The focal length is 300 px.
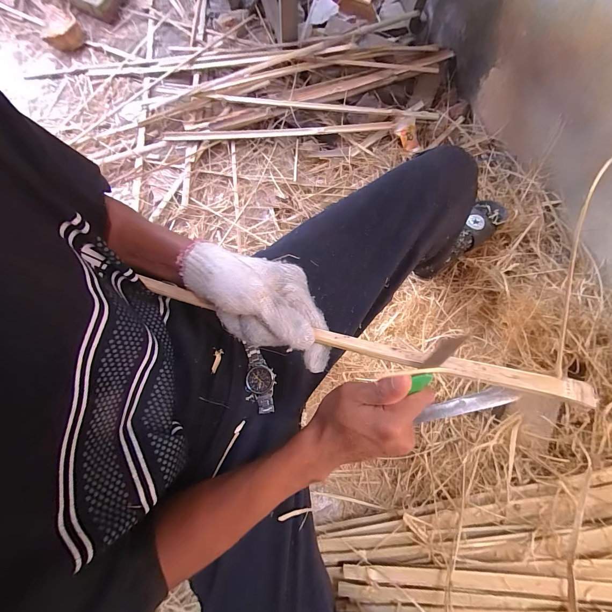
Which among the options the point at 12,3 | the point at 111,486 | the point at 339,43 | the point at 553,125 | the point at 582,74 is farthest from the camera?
the point at 12,3

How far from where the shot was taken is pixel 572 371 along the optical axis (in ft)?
2.173

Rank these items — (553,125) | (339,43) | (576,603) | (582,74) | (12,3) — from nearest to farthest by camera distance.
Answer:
1. (576,603)
2. (582,74)
3. (553,125)
4. (339,43)
5. (12,3)

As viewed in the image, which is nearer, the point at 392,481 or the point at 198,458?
the point at 198,458

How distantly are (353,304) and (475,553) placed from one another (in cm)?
54.2

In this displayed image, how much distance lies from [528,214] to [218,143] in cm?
87.0

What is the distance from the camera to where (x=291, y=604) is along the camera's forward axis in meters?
0.343

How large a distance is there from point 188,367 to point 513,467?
66.6cm

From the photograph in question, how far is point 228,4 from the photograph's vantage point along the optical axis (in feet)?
3.550

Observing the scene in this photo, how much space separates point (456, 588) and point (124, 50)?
1.740 metres

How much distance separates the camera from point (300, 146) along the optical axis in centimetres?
90.5

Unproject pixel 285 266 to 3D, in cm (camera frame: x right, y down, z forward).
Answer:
(-1.9, -3.7, 27.8)

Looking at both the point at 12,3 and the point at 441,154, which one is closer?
the point at 441,154

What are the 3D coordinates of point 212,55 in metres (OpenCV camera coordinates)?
(-0.301, -0.806, 0.979)

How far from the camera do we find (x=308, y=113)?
914 millimetres

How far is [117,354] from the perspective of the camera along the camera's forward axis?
27.2cm

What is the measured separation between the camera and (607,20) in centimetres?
55.1

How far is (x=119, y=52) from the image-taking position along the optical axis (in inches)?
41.13

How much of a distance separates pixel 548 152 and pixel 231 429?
943 millimetres

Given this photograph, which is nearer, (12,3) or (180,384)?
(180,384)

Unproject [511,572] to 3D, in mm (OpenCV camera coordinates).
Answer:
(362, 469, 536)

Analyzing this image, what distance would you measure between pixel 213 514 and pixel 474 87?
1.184m

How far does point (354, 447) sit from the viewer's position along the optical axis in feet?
0.870
